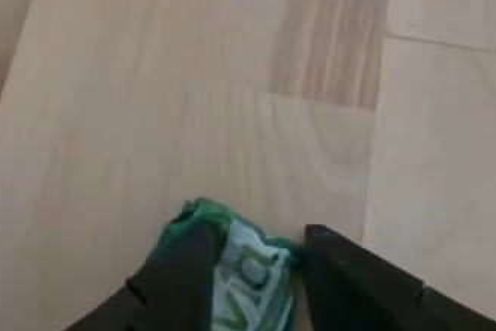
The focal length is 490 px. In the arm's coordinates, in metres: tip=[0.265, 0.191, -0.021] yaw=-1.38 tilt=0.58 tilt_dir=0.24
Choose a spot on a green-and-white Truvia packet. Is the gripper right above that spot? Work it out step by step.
Green-and-white Truvia packet: at (238, 301)
Where the gripper would land: (255, 244)
Offset right in the picture ~ -0.004 m
Offset up in the picture ~ -0.011 m
Picture right, in the arm's axes = (cos(yaw), sin(yaw)) = (cos(-1.38), sin(-1.38)) = (0.190, -0.982)
Picture up, in the arm's axes = (-sin(yaw), cos(yaw)) = (0.982, 0.190)
Move = offset right * picture right + offset up * picture up = -0.004 * (0.190, -0.982) + (-0.011) * (0.982, 0.190) = (-0.012, 0.002) m
New position = tip + move = (0.265, 0.191) + (-0.012, 0.002) = (0.253, 0.193) m
Distance to move = sqrt((-0.012)**2 + 0.002**2) = 0.012 m
Lined up (within 0.02 m)? 0.012 < 0.02, so yes
